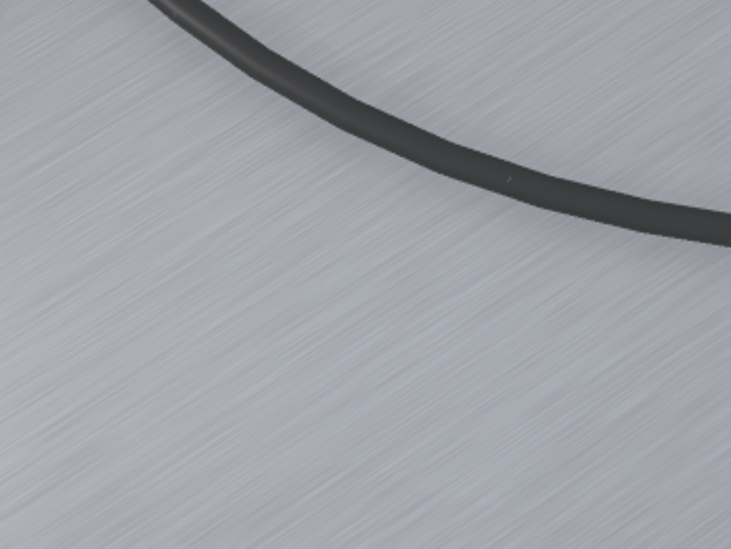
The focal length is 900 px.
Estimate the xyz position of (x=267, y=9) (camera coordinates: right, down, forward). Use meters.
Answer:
(-0.016, -0.044, 0.151)

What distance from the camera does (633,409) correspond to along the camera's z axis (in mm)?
144

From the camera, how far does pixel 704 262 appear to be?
0.484 ft

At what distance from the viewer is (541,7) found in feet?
0.501

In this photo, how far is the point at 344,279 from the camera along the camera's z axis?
146 millimetres

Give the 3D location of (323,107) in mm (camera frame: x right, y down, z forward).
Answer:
(-7, -26, 144)

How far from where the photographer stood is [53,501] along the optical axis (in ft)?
0.459

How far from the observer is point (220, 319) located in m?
0.144

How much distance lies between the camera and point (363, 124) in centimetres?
14.4

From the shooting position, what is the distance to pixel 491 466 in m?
0.142

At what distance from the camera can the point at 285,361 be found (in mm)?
144
